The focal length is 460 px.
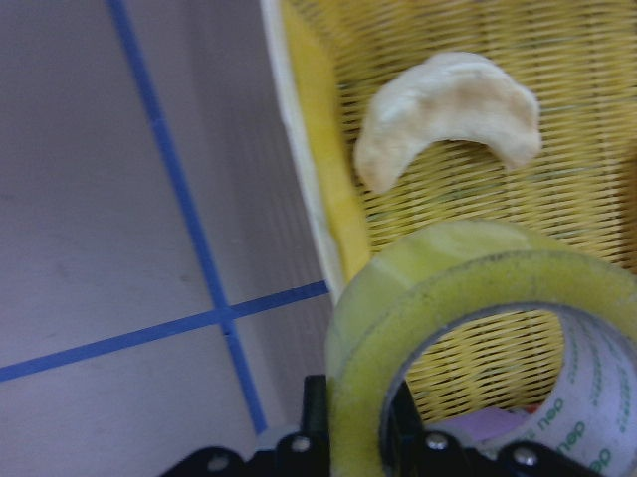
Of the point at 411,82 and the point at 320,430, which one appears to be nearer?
the point at 320,430

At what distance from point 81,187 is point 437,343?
0.854 ft

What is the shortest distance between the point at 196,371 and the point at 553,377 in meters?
0.260

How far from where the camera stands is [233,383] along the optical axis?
0.329 meters

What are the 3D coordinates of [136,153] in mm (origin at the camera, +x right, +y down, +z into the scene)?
(-117, -56, 296)

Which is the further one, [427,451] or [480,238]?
[480,238]

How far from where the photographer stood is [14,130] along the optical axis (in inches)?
11.26

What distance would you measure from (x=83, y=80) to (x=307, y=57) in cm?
14.2

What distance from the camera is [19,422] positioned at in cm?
31.9

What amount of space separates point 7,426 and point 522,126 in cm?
39.7

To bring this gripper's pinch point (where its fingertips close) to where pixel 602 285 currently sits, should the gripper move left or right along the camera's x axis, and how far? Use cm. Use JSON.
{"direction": "right", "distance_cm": 6.5}

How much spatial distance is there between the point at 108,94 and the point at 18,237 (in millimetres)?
109

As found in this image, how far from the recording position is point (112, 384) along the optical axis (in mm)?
321

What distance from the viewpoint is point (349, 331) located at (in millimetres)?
138

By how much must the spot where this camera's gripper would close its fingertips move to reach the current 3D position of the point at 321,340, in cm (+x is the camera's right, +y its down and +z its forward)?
(-1.1, 1.4, 17.0)

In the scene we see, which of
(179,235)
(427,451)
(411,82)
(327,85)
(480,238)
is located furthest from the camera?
(179,235)

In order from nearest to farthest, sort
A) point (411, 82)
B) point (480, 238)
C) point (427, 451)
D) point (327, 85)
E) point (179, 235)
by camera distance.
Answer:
point (427, 451) → point (480, 238) → point (411, 82) → point (327, 85) → point (179, 235)

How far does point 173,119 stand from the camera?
294 millimetres

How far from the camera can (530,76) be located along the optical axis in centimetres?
30.9

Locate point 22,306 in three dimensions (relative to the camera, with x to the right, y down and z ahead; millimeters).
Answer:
(-197, 44, 306)

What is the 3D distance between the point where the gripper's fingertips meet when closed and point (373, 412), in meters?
0.032

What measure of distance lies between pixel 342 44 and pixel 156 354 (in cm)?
24.2

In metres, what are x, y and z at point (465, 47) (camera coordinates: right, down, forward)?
(0.094, -0.125, 0.299)

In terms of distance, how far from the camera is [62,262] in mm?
303

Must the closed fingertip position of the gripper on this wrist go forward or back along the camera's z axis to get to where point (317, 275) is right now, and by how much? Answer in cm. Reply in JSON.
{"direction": "forward", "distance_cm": 16.1}

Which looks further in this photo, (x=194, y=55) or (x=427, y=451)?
(x=194, y=55)

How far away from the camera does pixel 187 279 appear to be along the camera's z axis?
12.33 inches
